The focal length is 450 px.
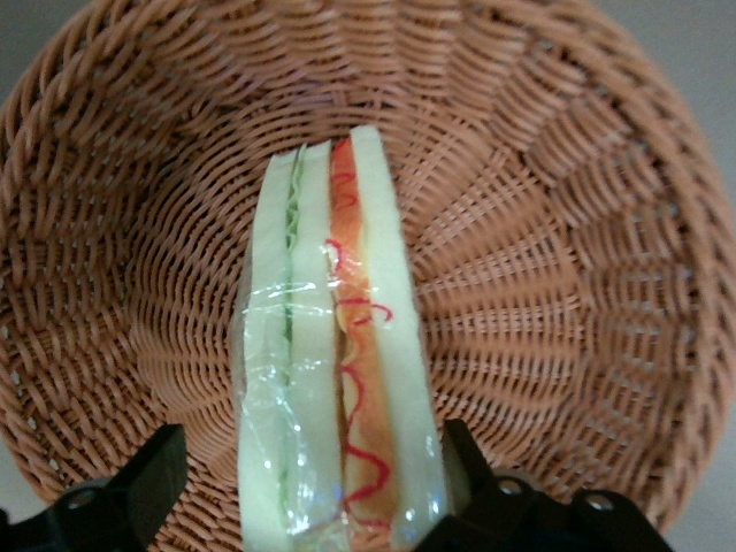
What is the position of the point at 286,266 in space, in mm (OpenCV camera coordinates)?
(-29, -5, 151)

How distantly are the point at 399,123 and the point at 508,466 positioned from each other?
168 millimetres

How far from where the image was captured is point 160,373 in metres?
0.229

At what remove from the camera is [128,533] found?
8.4cm

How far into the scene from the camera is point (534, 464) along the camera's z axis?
0.210 meters

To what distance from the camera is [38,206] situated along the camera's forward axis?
18.0cm

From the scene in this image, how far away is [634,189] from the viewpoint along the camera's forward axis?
161 mm

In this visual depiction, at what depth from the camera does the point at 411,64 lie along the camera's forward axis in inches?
6.89

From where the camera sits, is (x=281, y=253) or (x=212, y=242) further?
(x=212, y=242)

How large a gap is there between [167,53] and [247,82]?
1.28 inches

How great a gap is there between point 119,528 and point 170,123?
0.163m

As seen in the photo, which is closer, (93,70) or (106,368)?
(93,70)

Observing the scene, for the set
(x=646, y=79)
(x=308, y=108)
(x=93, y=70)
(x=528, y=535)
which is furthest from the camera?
(x=308, y=108)

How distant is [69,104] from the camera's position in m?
0.165

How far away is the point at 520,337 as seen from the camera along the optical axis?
0.664 ft

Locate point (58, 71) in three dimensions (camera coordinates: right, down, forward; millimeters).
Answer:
(-111, -75, 158)

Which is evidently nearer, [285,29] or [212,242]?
[285,29]

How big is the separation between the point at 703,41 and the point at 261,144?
0.602 feet

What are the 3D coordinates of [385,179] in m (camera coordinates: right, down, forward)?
(0.005, -0.038, 0.168)

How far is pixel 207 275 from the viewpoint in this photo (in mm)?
220

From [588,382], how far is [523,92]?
0.413 feet

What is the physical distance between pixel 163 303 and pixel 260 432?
0.397ft

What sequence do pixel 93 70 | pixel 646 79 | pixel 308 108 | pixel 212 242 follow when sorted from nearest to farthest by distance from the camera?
pixel 646 79 < pixel 93 70 < pixel 308 108 < pixel 212 242
